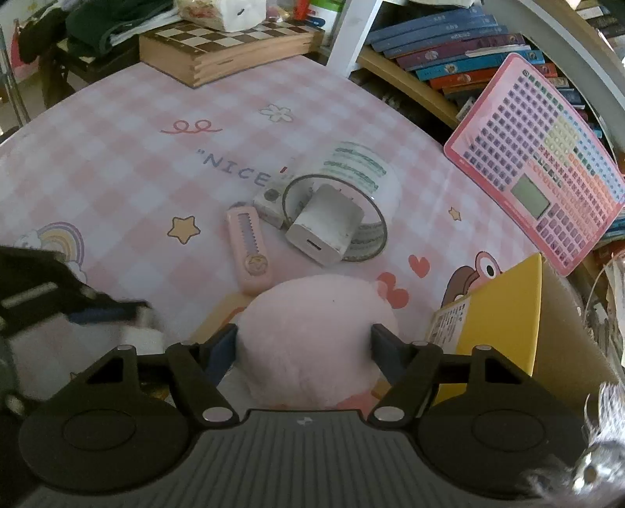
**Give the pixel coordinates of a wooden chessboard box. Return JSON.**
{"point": [226, 43]}

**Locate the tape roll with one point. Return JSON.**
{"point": [351, 184]}

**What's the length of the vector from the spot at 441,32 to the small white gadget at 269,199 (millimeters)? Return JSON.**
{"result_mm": 424}

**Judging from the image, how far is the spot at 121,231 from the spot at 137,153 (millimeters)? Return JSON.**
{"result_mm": 90}

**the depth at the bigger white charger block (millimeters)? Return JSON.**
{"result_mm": 211}

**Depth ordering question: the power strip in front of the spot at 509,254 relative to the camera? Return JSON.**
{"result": null}

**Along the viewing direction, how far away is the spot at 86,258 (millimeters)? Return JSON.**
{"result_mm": 180}

